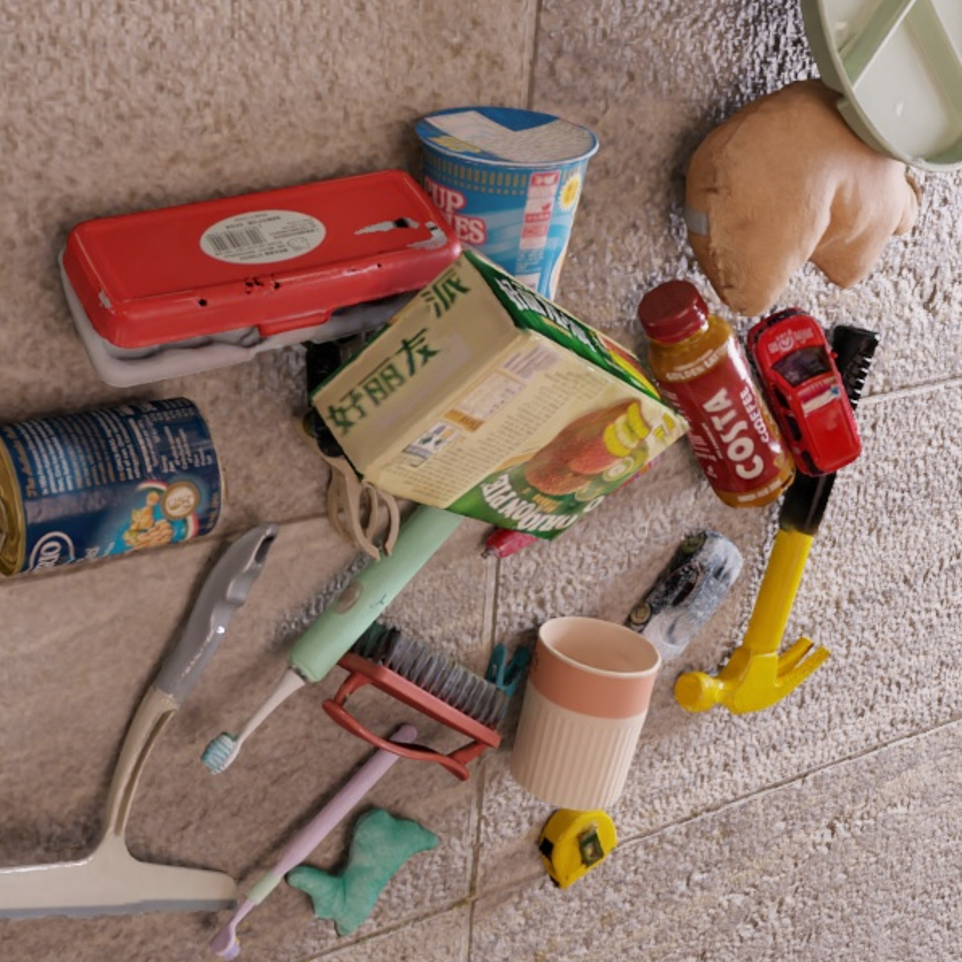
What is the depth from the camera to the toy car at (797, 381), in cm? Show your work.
Edges: (773, 312), (840, 469)
True size across the view ≈ 11.6 cm
Size in pixels = sqrt((840 - 773)^2 + (469 - 312)^2) = 171 px
Focal length ≈ 1480 px
Distance = focal length * true size / size in pixels = 1480 * 11.6 / 171 = 100.4 cm
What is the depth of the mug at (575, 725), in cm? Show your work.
Edges: (604, 619), (563, 808)
True size across the view ≈ 13.2 cm
Size in pixels = sqrt((604 - 563)^2 + (808 - 619)^2) = 193 px
Distance = focal length * true size / size in pixels = 1480 * 13.2 / 193 = 101.2 cm
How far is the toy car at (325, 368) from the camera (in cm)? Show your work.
Edges: (379, 325), (344, 458)
True size across the view ≈ 7.5 cm
Size in pixels = sqrt((379 - 344)^2 + (458 - 325)^2) = 138 px
Distance = focal length * true size / size in pixels = 1480 * 7.5 / 138 = 80.4 cm
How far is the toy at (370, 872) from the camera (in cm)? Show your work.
Edges: (315, 916), (411, 819)
True size across the view ≈ 9.0 cm
Size in pixels = sqrt((411 - 315)^2 + (916 - 819)^2) = 136 px
Distance = focal length * true size / size in pixels = 1480 * 9.0 / 136 = 97.9 cm
